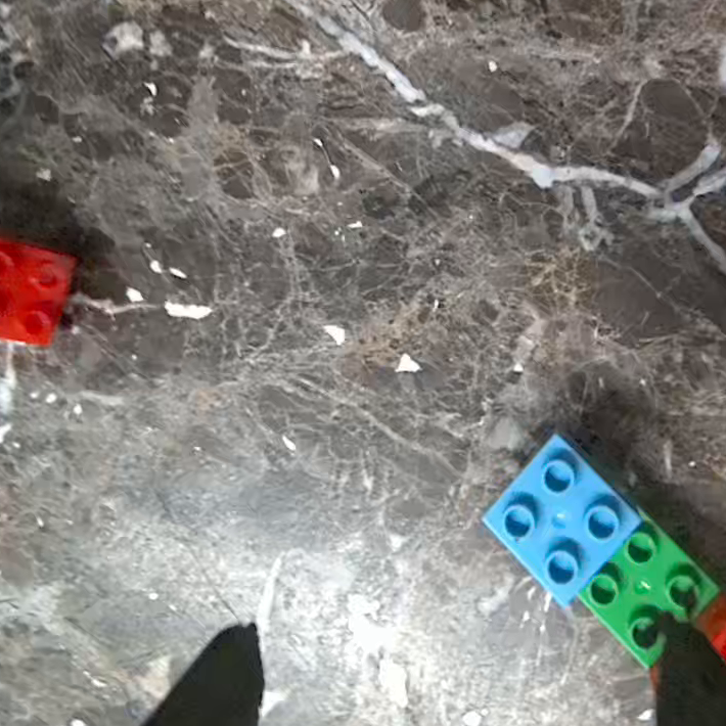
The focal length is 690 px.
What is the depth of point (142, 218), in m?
0.264
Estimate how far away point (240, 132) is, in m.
0.259
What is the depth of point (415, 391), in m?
0.242
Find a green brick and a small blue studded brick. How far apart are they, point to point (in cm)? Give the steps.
Green brick: pixel (646, 580), depth ≈ 20.6 cm
Small blue studded brick: pixel (564, 520), depth ≈ 19.2 cm
Offset in the image plane ≈ 3.4 cm
Depth offset = 20.6 − 19.2 = 1.4 cm
Straight-line distance = √(offset in the image plane² + depth offset²) = √(3.4² + 1.4²) = 3.7 cm
